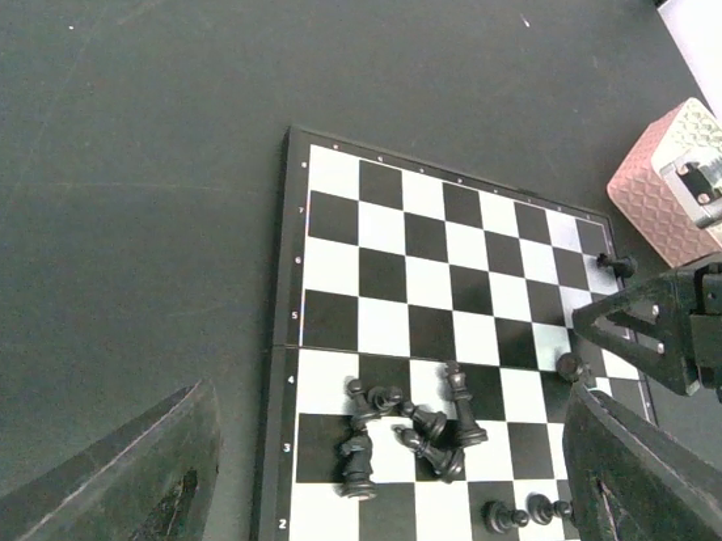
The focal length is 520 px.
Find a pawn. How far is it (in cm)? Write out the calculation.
Location: (501, 518)
Opposite edges: (485, 512), (523, 527)
Apparent span = sqrt((523 - 485)**2 + (527 - 512)**2) = 41 px
Physical span ~ 2.0 cm
Distance from the camera = focal length * physical span / apparent span = 520 * 2.0 / 41 = 25.4 cm
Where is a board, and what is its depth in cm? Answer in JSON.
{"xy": [417, 265], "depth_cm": 31.9}
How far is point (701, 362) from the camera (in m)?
0.254
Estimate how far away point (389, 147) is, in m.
0.371
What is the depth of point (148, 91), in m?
0.301
